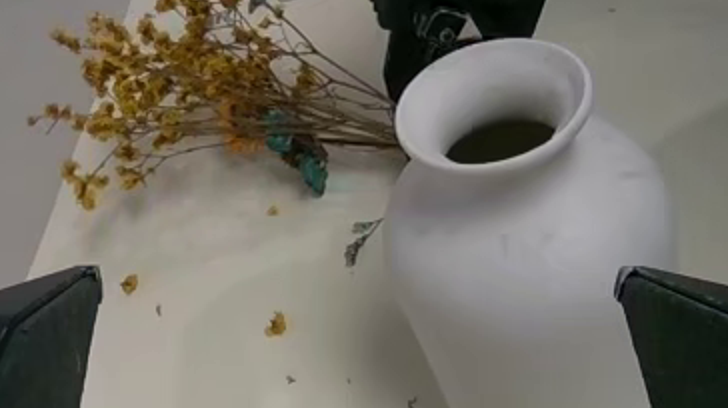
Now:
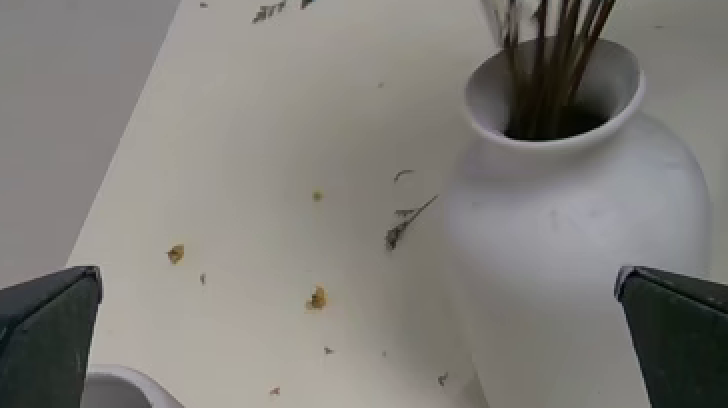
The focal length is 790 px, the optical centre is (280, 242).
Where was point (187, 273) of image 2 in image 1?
[142, 304]
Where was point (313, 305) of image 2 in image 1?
[272, 331]
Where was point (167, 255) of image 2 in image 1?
[120, 286]
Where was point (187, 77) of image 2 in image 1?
hidden
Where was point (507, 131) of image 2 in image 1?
[448, 153]
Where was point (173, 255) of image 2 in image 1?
[126, 285]
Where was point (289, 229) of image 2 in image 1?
[245, 251]
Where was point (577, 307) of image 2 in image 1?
[540, 335]
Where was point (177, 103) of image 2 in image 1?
hidden
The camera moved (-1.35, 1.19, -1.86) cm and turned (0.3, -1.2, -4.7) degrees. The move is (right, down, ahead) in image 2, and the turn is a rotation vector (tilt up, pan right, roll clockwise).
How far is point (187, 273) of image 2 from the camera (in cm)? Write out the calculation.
Same point in image 1: (142, 304)
Lens distortion: small
Corrected for the turn = (142, 304) rotated by (-0.3, 1.2, 4.7) degrees = (154, 297)
Parallax in x = 154 - 187 = -33 px
Pixels from centre = 154 - 280 = -126 px
Depth = (focal length * move right - pixels from centre * move ahead) / parallax = (790 * (-1.35) - (-126) * (-1.86)) / (-33) = (-1066.5 - 234.36) / (-33) = -1300.86 / (-33) = 39.4 cm
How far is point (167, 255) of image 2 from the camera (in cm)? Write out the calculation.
Same point in image 1: (120, 286)
Lens distortion: small
Corrected for the turn = (120, 286) rotated by (-0.3, 1.2, 4.7) degrees = (134, 277)
Parallax in x = 134 - 167 = -33 px
Pixels from centre = 134 - 280 = -146 px
Depth = (focal length * move right - pixels from centre * move ahead) / parallax = (790 * (-1.35) - (-146) * (-1.86)) / (-33) = (-1066.5 - 271.56) / (-33) = -1338.06 / (-33) = 40.5 cm
